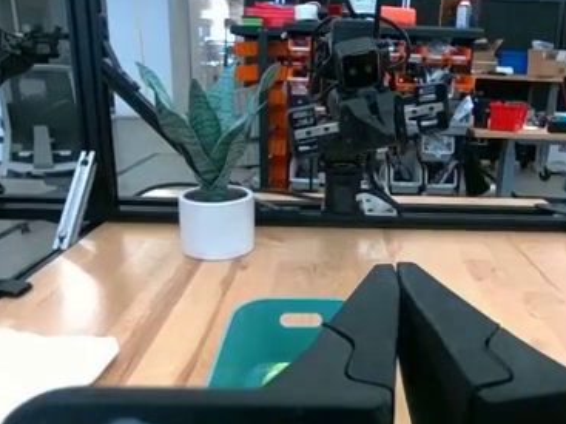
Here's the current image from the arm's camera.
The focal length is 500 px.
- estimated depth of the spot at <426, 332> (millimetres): 75
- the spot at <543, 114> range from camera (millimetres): 2382
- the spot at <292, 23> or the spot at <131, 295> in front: spot at <131, 295>
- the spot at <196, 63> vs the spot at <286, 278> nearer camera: spot at <286, 278>
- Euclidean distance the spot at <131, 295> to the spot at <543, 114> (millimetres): 2425
